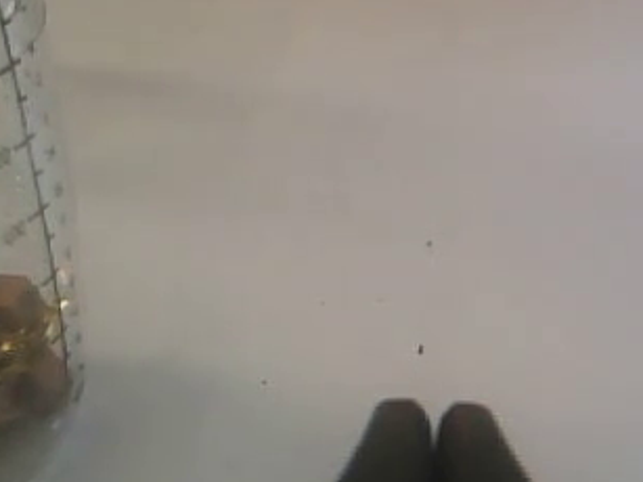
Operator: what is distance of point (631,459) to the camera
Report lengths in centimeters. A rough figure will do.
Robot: Around 31 cm.
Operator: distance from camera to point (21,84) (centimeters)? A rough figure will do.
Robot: I'd say 24 cm.
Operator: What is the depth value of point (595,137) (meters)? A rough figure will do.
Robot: 0.45 m.
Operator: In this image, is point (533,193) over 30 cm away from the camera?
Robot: Yes.
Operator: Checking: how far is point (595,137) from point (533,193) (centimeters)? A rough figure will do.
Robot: 6 cm
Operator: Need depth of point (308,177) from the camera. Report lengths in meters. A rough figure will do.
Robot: Estimated at 0.43 m.
